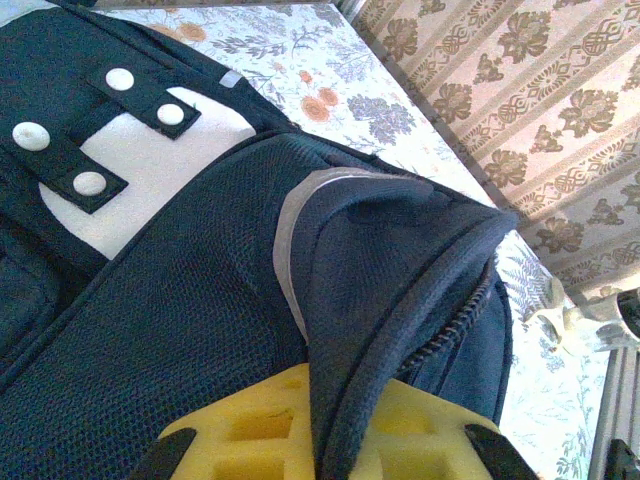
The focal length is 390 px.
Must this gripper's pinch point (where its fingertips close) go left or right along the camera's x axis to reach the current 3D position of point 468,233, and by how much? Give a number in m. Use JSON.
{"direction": "right", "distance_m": 0.024}

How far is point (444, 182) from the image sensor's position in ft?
1.834

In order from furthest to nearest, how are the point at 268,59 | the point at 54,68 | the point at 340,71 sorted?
the point at 340,71 → the point at 268,59 → the point at 54,68

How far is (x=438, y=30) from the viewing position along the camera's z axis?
2.020 feet

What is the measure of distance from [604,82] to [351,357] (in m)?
0.625

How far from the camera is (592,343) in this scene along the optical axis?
51.1cm

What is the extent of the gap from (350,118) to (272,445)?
49.1cm

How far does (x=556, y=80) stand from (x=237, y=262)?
589mm

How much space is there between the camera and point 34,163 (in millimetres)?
182

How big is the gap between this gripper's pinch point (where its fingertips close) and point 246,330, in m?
0.050

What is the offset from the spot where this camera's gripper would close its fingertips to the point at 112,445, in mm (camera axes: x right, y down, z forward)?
(-69, 31, 29)

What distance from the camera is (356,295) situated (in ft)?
0.242

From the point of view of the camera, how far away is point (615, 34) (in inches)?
19.13

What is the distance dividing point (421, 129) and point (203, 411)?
588 mm

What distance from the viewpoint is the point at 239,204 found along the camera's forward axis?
0.499ft

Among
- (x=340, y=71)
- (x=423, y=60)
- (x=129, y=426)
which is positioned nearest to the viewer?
(x=129, y=426)

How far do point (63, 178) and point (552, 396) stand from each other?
54.0 cm

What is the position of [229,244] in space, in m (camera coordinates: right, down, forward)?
(-0.035, 0.001, 0.146)

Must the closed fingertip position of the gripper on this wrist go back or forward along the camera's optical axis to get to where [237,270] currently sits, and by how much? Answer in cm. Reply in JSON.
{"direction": "forward", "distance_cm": 4.9}

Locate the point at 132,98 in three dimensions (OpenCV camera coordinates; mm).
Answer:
(-105, -78, 212)

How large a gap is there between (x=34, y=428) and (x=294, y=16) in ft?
1.887

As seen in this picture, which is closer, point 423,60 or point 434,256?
point 434,256

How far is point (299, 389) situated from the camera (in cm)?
7.8

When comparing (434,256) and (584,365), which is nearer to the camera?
(434,256)

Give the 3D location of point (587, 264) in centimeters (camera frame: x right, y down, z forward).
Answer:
(42.8, 3.9, 62.5)

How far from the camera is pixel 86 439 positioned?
0.123 meters

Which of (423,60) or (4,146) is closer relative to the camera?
(4,146)
